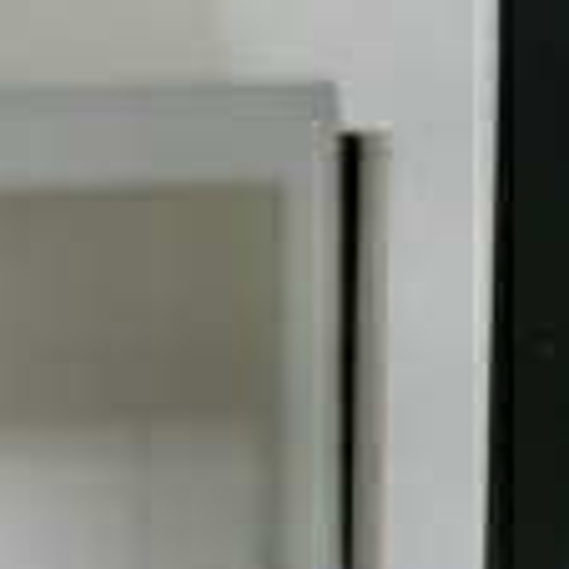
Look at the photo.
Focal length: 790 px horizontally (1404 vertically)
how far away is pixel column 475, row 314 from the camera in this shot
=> I'd estimate 15 centimetres.
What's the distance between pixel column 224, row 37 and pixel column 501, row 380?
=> I get 8 centimetres.
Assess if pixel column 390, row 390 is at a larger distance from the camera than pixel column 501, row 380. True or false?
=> False
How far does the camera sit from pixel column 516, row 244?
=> It's 19 centimetres away.
